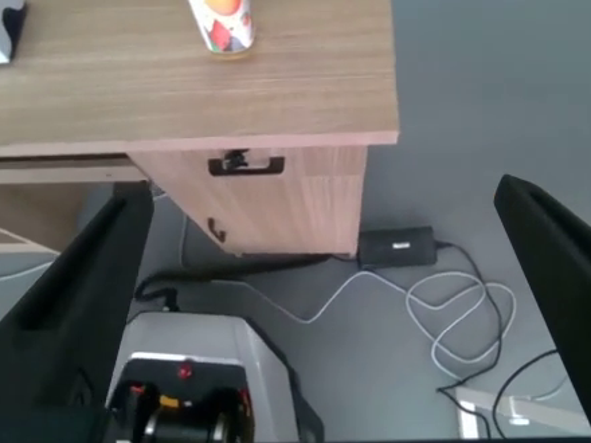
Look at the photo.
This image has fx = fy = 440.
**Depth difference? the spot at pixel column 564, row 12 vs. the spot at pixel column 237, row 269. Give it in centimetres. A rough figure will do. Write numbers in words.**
twenty-two centimetres

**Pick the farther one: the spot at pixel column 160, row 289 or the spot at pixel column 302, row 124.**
the spot at pixel column 160, row 289

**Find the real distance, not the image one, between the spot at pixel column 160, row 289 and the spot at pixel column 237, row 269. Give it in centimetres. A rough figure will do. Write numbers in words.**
twenty-two centimetres

